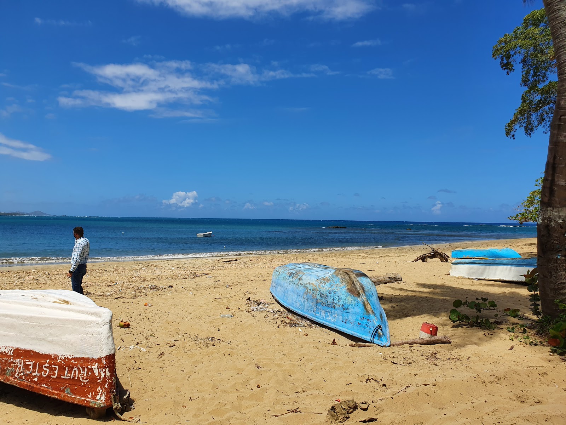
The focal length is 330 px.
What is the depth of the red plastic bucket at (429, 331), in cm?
533.2
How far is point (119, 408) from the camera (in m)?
3.291
